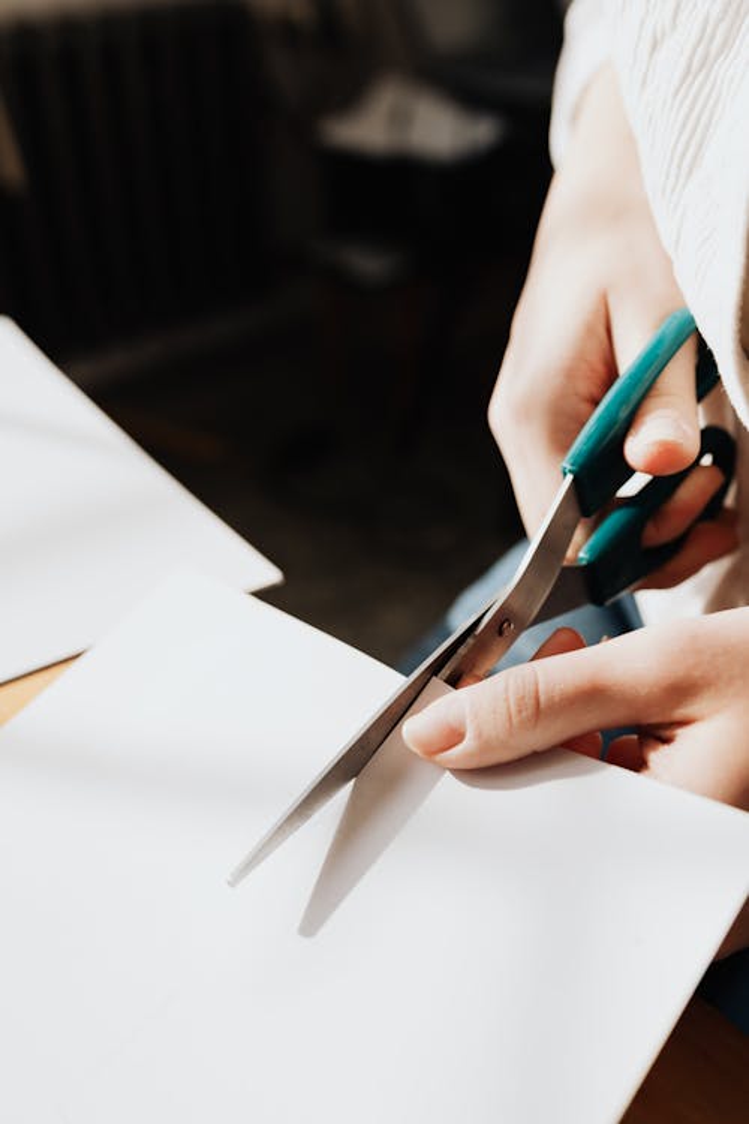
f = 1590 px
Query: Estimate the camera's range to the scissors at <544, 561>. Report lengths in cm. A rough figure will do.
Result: Around 41 cm
